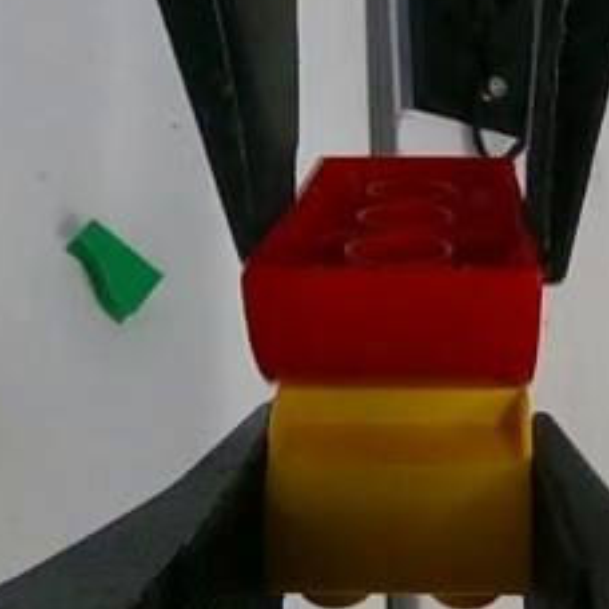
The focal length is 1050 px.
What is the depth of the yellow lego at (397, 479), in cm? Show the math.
Physical size ≈ 2.3 cm
Edges: (397, 388), (397, 591)
Size in pixels = 591 − 388 = 203 px
Depth = focal length × physical size / size in pixels = 1050 × 2.3 / 203 = 11.9 cm
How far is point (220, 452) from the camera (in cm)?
12.5
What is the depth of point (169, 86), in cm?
41.1
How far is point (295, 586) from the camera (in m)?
0.120
